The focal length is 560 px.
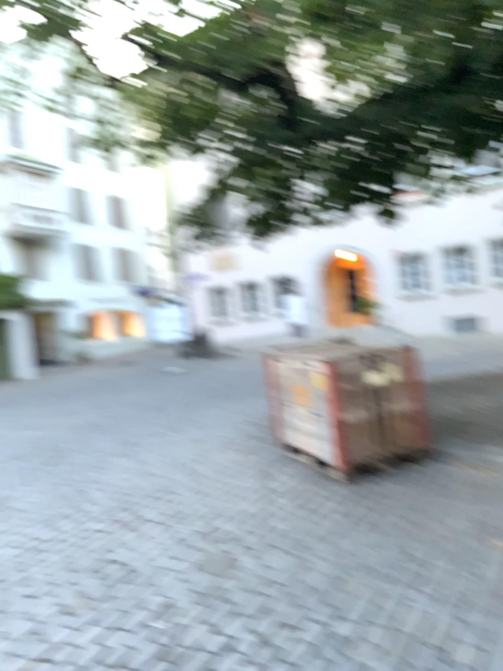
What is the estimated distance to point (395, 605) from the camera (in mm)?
2516

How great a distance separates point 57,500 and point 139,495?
64 centimetres

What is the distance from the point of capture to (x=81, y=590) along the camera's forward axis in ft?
9.92

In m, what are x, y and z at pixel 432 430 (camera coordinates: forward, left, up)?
(4.44, -1.43, -0.80)

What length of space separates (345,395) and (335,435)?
1.21 ft

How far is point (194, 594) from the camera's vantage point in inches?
112

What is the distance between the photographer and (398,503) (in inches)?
150

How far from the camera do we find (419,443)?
14.3 ft

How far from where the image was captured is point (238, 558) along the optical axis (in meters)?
3.18

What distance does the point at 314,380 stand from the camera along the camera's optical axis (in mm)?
4605

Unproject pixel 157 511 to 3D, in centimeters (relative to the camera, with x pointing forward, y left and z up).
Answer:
(406, 67, -132)

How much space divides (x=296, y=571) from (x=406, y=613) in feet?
2.20

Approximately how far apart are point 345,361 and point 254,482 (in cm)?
122

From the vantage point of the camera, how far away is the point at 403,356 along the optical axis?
4.45 meters

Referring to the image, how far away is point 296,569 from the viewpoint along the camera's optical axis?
2.98m

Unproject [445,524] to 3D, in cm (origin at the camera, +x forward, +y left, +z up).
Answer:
(340, -118, -118)

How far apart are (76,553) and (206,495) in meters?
1.09
